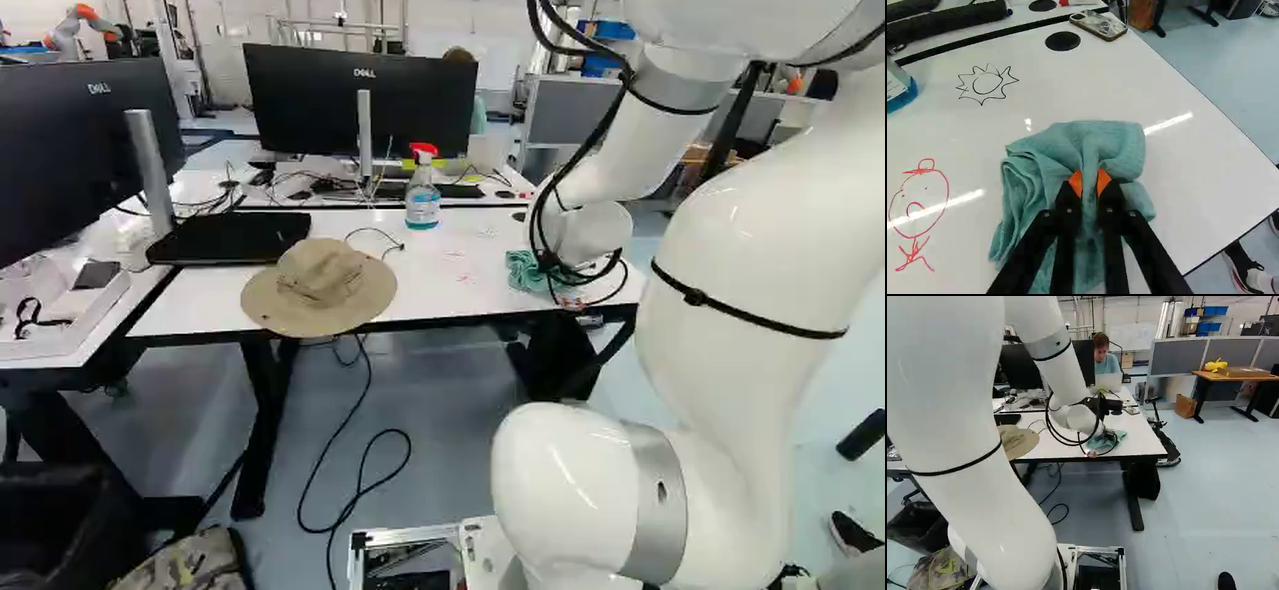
more remote of the surface at (952, 206) and the surface at (1237, 112)	surface at (1237, 112)
the surface at (1150, 82) camera range (centimeters)	30.2
closer to camera (the surface at (1070, 17) vs the surface at (1231, 17))	surface at (1070, 17)
the surface at (1017, 128) depth (from camera) (centimeters)	25.2
